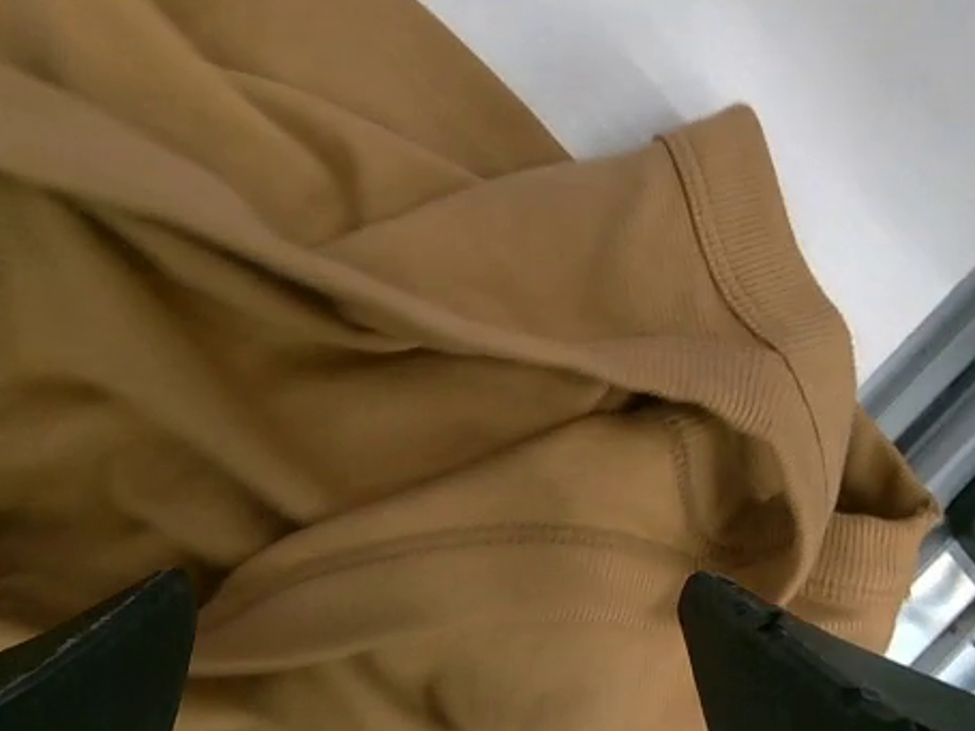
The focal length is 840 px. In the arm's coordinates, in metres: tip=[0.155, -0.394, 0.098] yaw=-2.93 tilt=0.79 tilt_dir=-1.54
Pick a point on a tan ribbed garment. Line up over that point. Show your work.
Tan ribbed garment: pixel (202, 271)
Where the gripper would land: (415, 562)
Offset right in the picture ≈ -0.047 m
Offset up in the picture ≈ 0.063 m
Picture right, in the arm's axes = (cos(yaw), sin(yaw)) = (cos(-2.93), sin(-2.93)) = (-0.978, -0.210)
Picture up, in the arm's axes = (-sin(yaw), cos(yaw)) = (0.210, -0.978)
Move = offset right × picture right + offset up × picture up = -0.047 × (-0.978, -0.210) + 0.063 × (0.210, -0.978) = (0.059, -0.052) m
New position = tip + move = (0.155, -0.394) + (0.059, -0.052) = (0.214, -0.446) m
Length of the move = √(0.059² + (-0.052)²) = 0.079 m
Lined up already (within 0.02 m)? 0.079 ≥ 0.02, so no
